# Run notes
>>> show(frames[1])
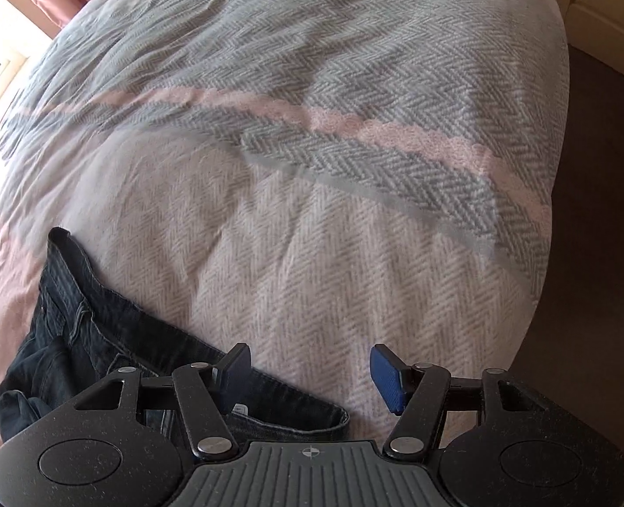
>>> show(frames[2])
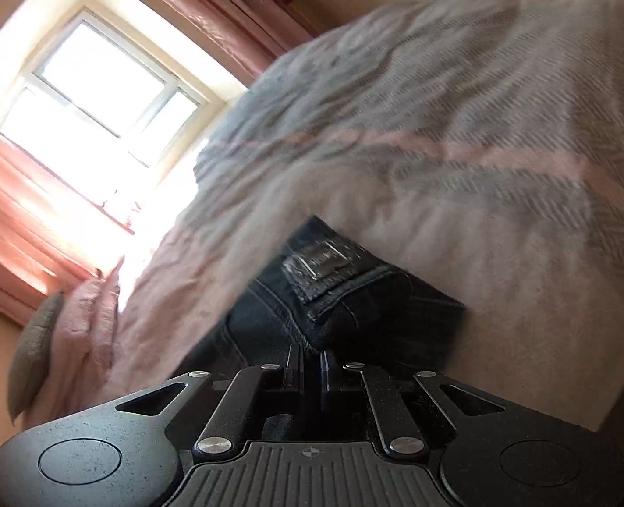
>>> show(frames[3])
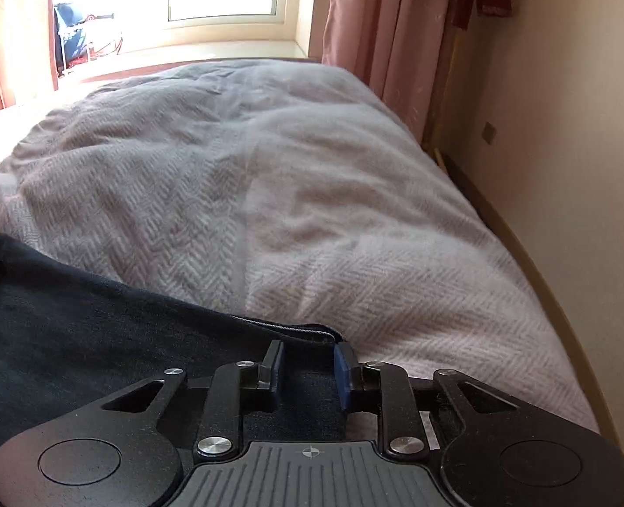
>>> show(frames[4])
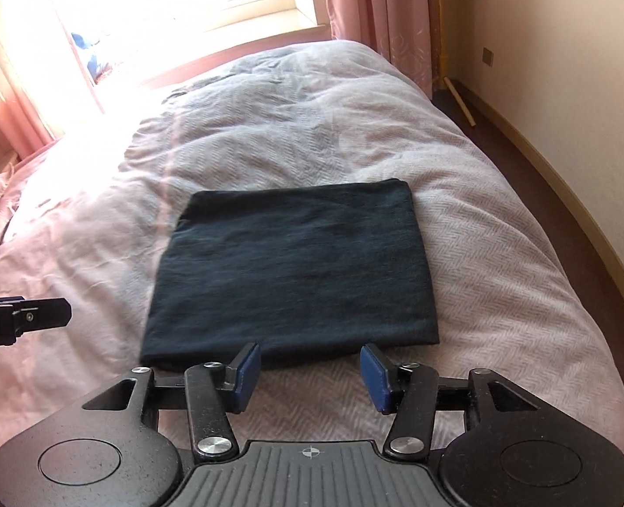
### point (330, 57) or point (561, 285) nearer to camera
Closer: point (561, 285)

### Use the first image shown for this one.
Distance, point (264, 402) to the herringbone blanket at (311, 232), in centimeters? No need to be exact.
It comes to 12 cm.

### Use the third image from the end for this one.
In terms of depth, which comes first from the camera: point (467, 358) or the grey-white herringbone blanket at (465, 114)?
Looks like point (467, 358).

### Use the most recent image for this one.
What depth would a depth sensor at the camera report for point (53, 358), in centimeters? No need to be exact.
Approximately 36 cm.

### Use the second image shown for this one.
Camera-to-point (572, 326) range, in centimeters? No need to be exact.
13 cm, roughly.

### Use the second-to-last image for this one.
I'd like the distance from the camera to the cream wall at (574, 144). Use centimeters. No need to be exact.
Maybe 73 cm.

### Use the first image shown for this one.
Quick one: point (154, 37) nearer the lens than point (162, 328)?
No.

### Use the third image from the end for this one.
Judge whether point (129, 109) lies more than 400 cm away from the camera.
No.

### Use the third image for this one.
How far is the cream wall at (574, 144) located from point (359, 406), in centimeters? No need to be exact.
Somewhere around 111 cm.

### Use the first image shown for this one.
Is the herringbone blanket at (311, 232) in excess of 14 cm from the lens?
Yes.

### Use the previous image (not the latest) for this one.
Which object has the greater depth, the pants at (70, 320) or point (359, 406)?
The pants at (70, 320) sits farther back.

